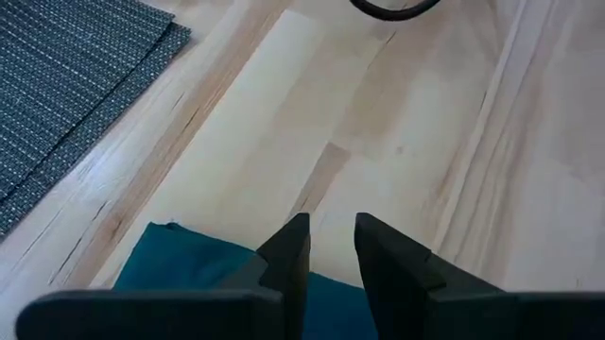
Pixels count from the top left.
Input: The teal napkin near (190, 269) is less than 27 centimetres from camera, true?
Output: Yes
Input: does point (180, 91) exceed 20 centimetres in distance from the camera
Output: Yes
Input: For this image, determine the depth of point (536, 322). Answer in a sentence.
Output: As far as I can tell, point (536, 322) is 3.6 centimetres from the camera.
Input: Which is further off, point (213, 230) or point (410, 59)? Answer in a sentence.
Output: Comparing point (410, 59) and point (213, 230), the more distant object is point (410, 59).
